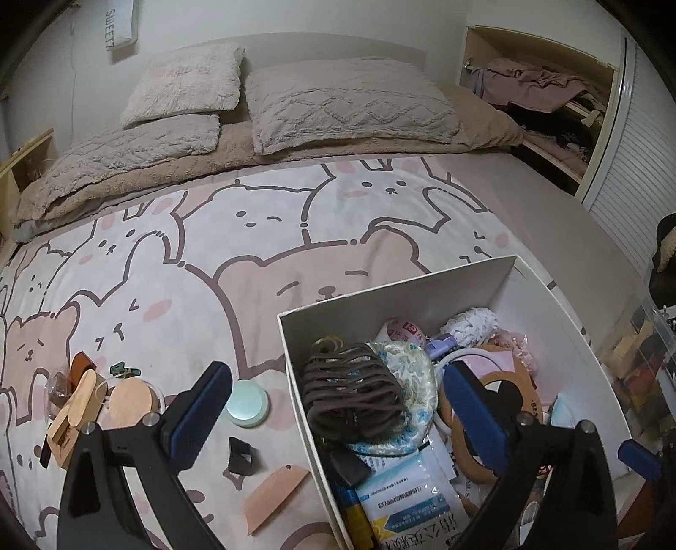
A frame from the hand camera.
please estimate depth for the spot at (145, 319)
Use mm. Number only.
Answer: 290
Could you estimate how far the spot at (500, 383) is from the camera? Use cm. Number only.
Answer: 17.3
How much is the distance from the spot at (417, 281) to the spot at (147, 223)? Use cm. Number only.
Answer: 52.5
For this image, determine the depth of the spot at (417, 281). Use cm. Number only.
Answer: 21.2
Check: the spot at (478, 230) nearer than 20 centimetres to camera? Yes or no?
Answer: no
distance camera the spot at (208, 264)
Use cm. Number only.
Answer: 36.0
